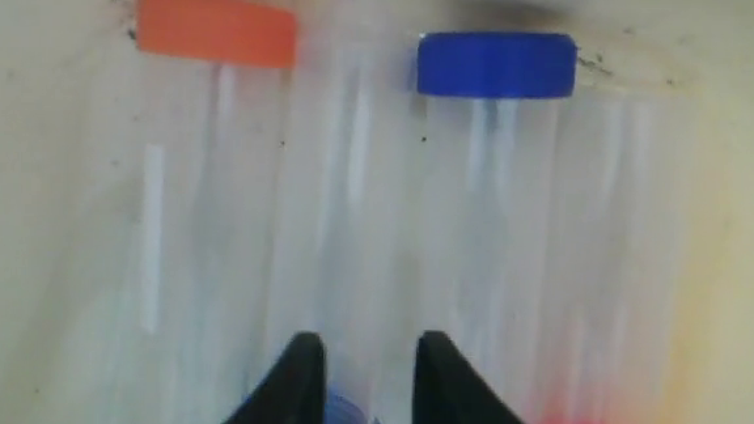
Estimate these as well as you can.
- gripper opening for the blue cap seen at (460, 64): 0.013 meters
- the blue cap seen at (460, 64) major axis length: 0.033 meters
- the blue cap seen at (460, 64)–the orange cap seen at (189, 25) distance: 0.058 meters
